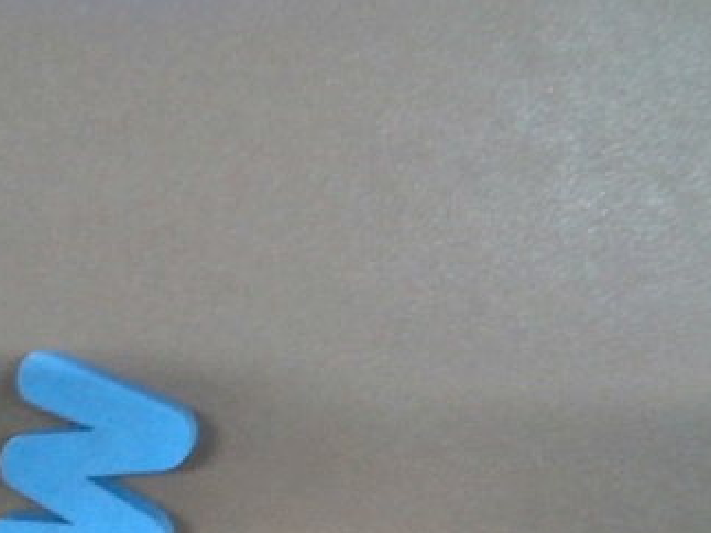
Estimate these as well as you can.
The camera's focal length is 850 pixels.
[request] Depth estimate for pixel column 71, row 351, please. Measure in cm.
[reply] approx. 14.8 centimeters
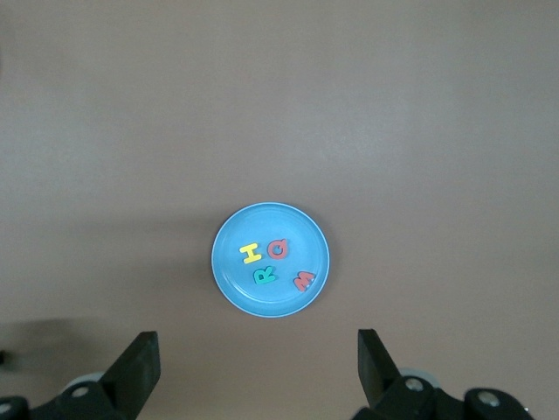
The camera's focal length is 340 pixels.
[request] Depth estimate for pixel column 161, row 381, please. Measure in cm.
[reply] approx. 62.2 centimeters
